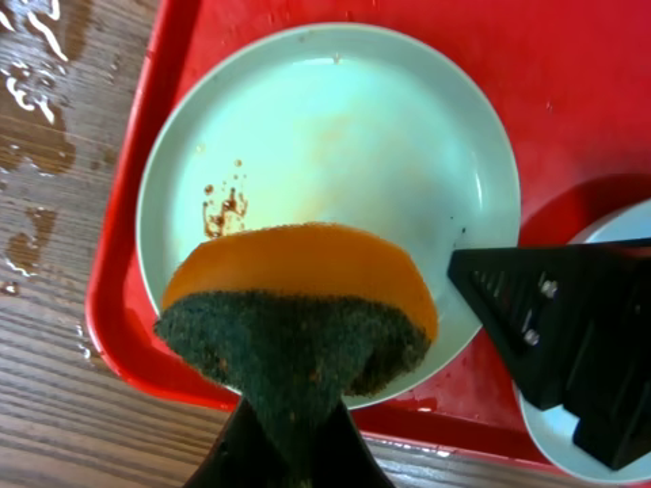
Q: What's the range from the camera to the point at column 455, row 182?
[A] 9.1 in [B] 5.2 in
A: A
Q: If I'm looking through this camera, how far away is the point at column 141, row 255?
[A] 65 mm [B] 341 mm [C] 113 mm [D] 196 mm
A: D
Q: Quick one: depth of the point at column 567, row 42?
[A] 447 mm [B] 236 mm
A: B
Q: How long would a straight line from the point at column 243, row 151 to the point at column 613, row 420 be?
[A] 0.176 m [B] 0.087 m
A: A
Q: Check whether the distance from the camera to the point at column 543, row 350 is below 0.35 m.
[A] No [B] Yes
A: B
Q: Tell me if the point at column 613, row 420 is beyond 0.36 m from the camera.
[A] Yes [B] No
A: B
